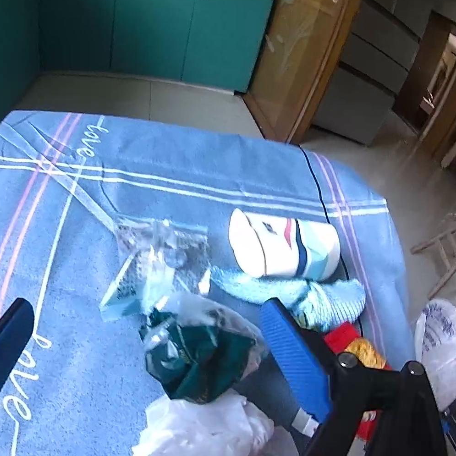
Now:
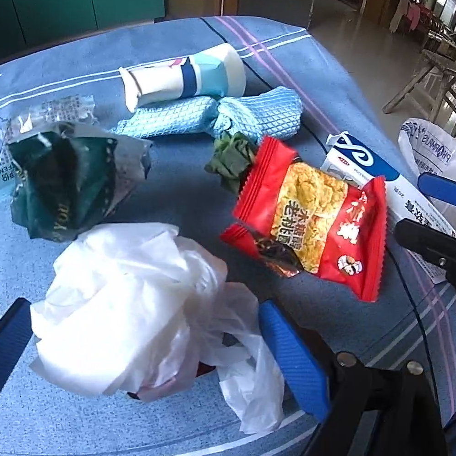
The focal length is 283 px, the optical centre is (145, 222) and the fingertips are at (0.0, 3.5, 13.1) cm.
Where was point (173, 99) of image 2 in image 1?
[282, 278]
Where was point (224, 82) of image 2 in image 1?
[321, 271]
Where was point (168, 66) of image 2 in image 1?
[284, 235]
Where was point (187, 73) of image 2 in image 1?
[302, 258]
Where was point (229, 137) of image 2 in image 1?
[306, 322]
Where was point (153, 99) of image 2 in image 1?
[270, 276]
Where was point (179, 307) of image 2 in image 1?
out of view
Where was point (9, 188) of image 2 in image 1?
[121, 307]
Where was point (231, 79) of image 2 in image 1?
[327, 268]
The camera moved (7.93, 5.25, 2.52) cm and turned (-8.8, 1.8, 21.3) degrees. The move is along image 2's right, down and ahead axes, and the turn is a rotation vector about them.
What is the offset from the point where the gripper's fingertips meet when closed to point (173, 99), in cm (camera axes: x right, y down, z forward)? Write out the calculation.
Match in image 1: (282, 278)
Lens distortion: too large to triangulate
Estimated depth ≈ 17.1 cm
Right of the camera ≈ 1.8 cm
Down from the camera ≈ -8.0 cm
Offset = (right, down, depth) − fingertips = (1.8, -8.0, 17.1) − (0.0, 3.5, 13.1) = (1.8, -11.5, 4.0) cm
Is that point where the fingertips would close? no
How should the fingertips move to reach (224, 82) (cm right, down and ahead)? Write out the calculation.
Match in image 1: (321, 271)
Lens distortion: too large to triangulate
Estimated depth ≈ 16.9 cm
Right of the camera ≈ 5.3 cm
Down from the camera ≈ -9.4 cm
Offset = (right, down, depth) − fingertips = (5.3, -9.4, 16.9) − (0.0, 3.5, 13.1) = (5.3, -12.9, 3.8) cm
Is that point where the fingertips would close? no
